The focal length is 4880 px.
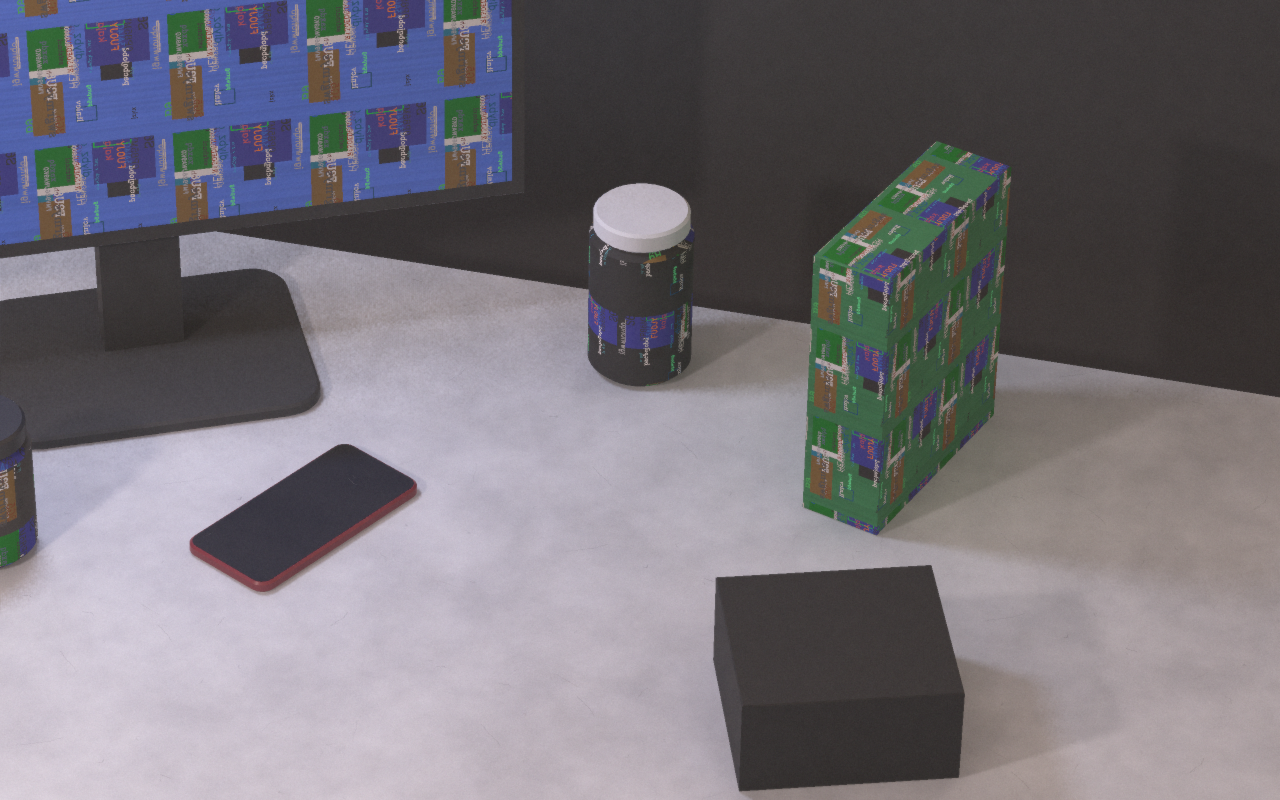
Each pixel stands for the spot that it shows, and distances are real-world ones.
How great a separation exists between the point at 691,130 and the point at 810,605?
1.868ft

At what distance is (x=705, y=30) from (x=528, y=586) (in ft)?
1.625

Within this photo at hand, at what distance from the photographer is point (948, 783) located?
301.8 centimetres

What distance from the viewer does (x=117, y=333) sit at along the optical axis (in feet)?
10.994

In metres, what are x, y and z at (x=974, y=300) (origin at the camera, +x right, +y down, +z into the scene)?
(0.222, -0.066, 3.231)

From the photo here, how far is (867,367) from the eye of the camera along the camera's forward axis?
3.147 m

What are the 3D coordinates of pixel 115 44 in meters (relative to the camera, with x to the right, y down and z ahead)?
(-0.345, -0.234, 3.204)

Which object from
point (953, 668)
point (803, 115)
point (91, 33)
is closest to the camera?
point (953, 668)

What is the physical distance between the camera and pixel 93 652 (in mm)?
3109

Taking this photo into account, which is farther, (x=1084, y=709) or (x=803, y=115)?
(x=803, y=115)

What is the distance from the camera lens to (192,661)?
310.3 cm

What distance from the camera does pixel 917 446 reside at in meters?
3.229

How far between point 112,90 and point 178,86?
0.145ft

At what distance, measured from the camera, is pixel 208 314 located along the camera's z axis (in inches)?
133.67

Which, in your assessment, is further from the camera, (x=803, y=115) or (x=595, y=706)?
(x=803, y=115)

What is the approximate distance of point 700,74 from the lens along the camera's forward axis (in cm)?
348.3

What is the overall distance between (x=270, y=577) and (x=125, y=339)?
0.275 m

